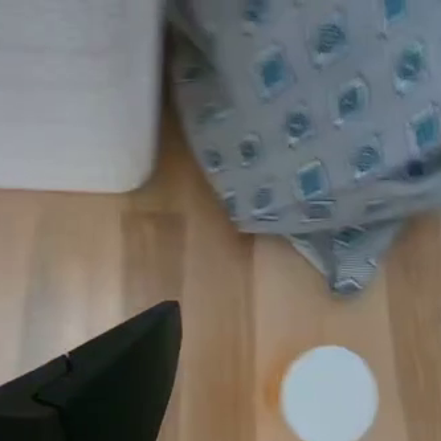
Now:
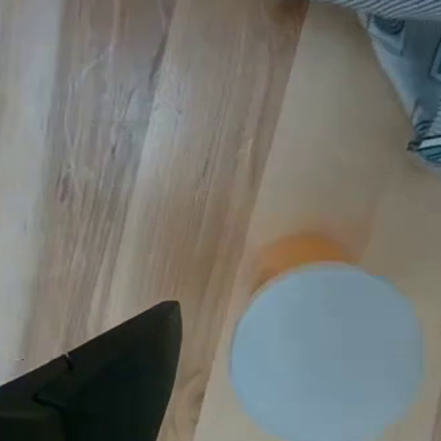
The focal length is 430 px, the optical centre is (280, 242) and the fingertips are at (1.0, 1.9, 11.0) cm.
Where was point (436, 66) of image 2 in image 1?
[328, 248]
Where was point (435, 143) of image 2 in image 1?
[342, 283]
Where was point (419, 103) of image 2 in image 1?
[326, 267]
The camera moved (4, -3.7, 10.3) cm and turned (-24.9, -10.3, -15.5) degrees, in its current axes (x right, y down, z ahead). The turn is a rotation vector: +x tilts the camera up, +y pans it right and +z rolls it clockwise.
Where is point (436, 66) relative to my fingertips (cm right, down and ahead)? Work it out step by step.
Same point in image 1: (328, 248)
Lens distortion: small
With the camera's turn undone = (328, 248) rotated by (24.9, 10.3, 15.5) degrees = (441, 75)
Parallax in y = 75 - 66 = 9 px, too small to triangulate
Depth ≈ 13.9 cm
Right of the camera = (x - centre x) * depth / focal length = (436 - 280) * 13.9 / 430 = 5.0 cm
Down from the camera = (y - centre y) * depth / focal length = (66 - 242) * 13.9 / 430 = -5.7 cm
From the fingertips = (right, down, depth) - fingertips = (5.0, -5.7, 13.9) - (1.0, 1.9, 11.0) = (4.0, -7.6, 2.9) cm
Between the fingers? no
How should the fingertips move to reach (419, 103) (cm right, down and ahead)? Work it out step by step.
Same point in image 1: (326, 267)
Lens distortion: small, but there's too little parallax to triangulate reliably
Depth ≈ 14.6 cm
Right of the camera = (x - centre x) * depth / focal length = (419 - 280) * 14.6 / 430 = 4.7 cm
Down from the camera = (y - centre y) * depth / focal length = (103 - 242) * 14.6 / 430 = -4.7 cm
From the fingertips = (right, down, depth) - fingertips = (4.7, -4.7, 14.6) - (1.0, 1.9, 11.0) = (3.7, -6.6, 3.6) cm
Between the fingers? no
